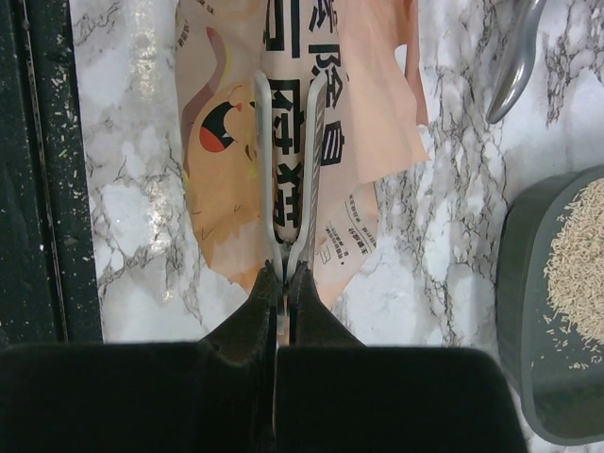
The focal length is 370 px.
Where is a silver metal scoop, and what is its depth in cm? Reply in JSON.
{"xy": [519, 56], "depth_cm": 25.5}
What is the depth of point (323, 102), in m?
0.128
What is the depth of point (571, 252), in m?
0.345
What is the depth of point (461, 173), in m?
0.317
